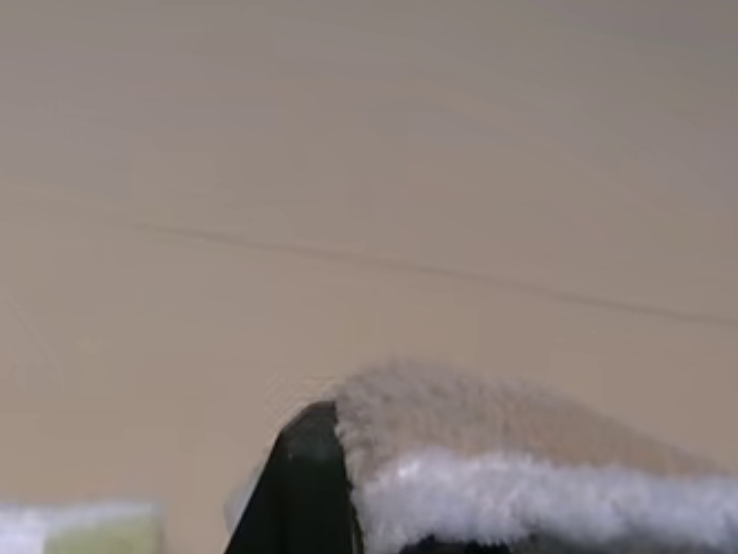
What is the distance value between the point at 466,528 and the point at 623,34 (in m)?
0.663

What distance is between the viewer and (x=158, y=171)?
413mm

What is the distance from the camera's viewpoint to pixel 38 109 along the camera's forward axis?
0.441 meters

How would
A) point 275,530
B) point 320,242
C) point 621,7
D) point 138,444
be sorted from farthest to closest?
point 621,7 > point 320,242 > point 138,444 > point 275,530

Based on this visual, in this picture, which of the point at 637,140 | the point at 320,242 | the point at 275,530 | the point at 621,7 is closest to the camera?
the point at 275,530

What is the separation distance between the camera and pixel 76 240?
35.6cm

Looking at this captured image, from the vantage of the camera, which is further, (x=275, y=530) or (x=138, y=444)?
(x=138, y=444)

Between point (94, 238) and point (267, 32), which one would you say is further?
point (267, 32)

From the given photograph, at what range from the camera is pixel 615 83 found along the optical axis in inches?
24.10

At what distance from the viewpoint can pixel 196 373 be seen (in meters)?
0.305

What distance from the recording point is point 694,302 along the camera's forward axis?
1.334 feet

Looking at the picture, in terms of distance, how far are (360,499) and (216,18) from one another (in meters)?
0.538

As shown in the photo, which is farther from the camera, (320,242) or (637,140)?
(637,140)

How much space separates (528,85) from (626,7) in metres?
0.224

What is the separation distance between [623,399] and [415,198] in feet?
0.487

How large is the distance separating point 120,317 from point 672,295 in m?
0.245

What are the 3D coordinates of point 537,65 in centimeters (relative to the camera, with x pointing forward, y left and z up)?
(61.5, -11.2, 14.1)

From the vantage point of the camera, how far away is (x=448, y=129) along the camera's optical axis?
508mm

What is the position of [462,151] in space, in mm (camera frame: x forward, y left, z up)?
(488, -49, 67)

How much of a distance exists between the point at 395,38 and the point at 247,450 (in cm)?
40.0

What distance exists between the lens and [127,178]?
1.318ft

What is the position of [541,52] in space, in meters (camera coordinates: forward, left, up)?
(0.636, -0.118, 0.155)

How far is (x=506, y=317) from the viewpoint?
1.211ft
